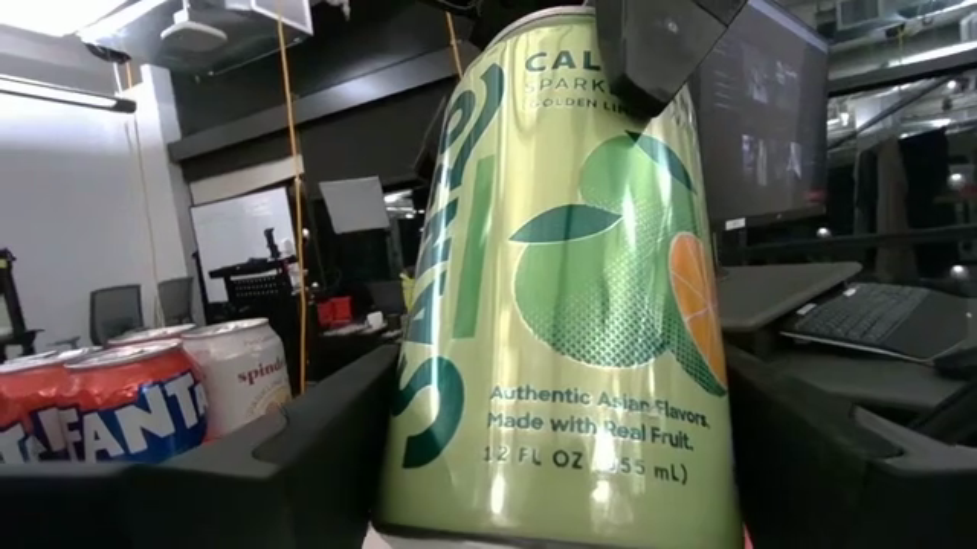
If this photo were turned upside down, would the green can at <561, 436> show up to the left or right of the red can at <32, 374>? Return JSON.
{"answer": "left"}

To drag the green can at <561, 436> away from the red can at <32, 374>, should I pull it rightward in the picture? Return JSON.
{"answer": "yes"}

